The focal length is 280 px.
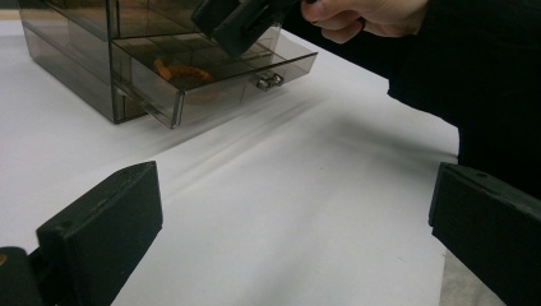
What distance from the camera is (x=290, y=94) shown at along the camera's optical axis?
0.374 metres

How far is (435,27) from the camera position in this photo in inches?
9.62

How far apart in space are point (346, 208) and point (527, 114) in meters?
0.180

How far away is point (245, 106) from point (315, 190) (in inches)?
5.24

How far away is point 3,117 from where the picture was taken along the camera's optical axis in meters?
0.204

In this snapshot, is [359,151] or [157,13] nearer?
[157,13]

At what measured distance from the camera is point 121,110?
23.0 centimetres

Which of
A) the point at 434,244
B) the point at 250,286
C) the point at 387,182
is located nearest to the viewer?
the point at 250,286

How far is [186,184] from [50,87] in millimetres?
163

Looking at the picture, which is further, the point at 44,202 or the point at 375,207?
the point at 375,207

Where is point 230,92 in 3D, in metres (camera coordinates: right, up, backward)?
(-0.034, 0.050, -0.230)

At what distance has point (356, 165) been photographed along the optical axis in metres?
0.290

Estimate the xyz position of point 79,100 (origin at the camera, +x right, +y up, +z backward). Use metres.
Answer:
(-0.170, 0.047, -0.245)

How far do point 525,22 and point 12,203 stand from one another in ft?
1.229

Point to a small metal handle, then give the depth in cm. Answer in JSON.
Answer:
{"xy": [272, 79], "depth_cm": 27.2}

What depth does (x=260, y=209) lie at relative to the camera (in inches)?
8.16

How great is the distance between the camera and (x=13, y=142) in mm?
191

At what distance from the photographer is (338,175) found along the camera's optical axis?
0.878 feet

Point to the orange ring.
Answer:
(181,72)
